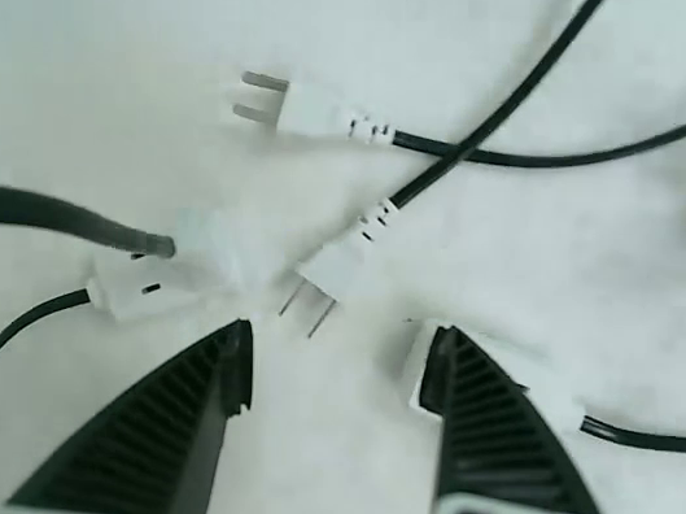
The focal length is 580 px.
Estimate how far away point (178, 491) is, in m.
0.09
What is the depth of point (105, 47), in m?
0.21
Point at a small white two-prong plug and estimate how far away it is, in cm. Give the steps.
Position in the image: (305, 108)
Endpoints: (311, 136), (320, 86)
Size in the image = sqrt((320 - 311)^2 + (136 - 86)^2) = 51 px
Physical size ≈ 1.7 cm
Distance from the camera = focal length * physical size / size in the image = 580 * 1.7 / 51 = 19.3 cm
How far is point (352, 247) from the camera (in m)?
0.20
